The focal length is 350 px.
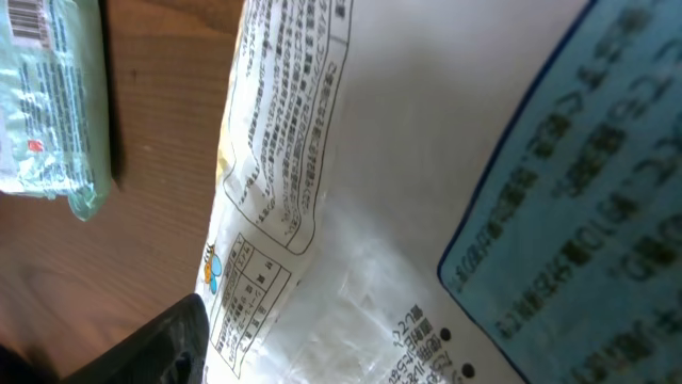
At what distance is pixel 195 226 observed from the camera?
17.5 cm

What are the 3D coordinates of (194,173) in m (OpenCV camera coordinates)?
(-0.067, -0.008, 0.162)

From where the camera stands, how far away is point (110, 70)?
16.6 cm

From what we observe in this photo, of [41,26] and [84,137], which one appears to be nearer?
[41,26]

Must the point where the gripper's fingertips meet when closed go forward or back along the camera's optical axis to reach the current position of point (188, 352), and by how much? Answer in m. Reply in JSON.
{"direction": "back", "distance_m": 0.017}

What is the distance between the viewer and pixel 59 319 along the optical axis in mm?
314

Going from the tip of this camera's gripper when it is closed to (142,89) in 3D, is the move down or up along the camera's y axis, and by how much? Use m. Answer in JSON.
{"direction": "up", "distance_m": 0.082}

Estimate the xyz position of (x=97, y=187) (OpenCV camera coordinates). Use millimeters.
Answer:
(-123, -2, 175)

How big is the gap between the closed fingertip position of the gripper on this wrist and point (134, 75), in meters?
0.14

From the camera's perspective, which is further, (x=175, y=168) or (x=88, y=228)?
(x=88, y=228)

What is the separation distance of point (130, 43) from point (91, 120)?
0.04 meters

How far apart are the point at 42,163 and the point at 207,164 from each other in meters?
0.08

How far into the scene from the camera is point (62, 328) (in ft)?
1.04

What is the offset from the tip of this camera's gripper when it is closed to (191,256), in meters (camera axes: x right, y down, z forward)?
(-0.078, 0.001, 0.090)

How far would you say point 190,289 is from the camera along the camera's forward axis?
0.20 meters

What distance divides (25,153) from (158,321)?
0.474 feet

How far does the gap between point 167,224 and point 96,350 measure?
0.662 ft

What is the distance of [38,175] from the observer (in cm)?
16.5

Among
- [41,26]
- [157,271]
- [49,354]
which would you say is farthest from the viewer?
[49,354]

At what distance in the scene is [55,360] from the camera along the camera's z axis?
0.36 meters

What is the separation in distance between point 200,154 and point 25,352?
0.44 m

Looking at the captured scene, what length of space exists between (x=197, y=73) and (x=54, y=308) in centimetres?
30.4

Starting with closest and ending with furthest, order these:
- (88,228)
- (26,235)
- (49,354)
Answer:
(88,228) → (26,235) → (49,354)

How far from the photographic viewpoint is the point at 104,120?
17.0 centimetres

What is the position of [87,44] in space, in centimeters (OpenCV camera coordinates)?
(-11.1, -6.5, 15.1)

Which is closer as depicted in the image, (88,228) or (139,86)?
(139,86)

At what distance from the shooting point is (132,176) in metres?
0.19
